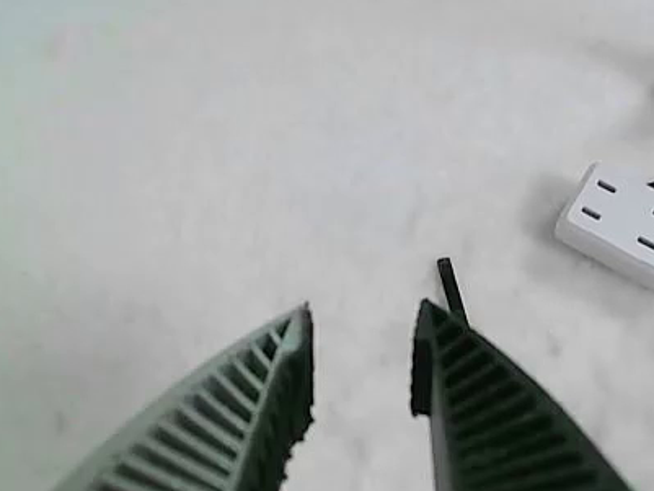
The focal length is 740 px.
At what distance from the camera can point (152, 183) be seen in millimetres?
284

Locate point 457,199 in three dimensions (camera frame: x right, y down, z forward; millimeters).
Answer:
(47, -17, 268)

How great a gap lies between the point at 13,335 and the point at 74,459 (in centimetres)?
5.0

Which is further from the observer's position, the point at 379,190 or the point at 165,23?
the point at 165,23

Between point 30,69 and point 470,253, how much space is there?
0.201m

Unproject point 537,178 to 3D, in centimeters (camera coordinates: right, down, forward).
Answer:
(7.7, -2.4, 26.8)

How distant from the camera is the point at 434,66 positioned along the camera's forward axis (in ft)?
0.950

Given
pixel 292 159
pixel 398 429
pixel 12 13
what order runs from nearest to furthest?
pixel 398 429
pixel 292 159
pixel 12 13

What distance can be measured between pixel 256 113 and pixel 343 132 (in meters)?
0.036

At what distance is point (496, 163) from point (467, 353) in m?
0.160

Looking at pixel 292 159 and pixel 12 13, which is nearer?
pixel 292 159

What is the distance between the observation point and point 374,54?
29.5 centimetres

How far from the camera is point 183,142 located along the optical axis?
28.9cm

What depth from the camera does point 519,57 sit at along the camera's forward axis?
286 mm

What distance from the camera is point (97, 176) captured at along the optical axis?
0.288 metres

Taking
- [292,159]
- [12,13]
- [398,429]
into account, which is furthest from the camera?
[12,13]

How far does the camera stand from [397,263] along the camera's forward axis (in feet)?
0.857

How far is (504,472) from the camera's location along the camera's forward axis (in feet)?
0.319

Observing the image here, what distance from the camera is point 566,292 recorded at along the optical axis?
25.1cm

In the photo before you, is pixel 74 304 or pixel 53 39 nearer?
pixel 74 304

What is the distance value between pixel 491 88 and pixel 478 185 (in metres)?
0.042

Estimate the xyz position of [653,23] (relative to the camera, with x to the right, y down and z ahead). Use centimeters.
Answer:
(12.9, -8.7, 28.6)

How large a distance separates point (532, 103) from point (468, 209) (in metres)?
0.051
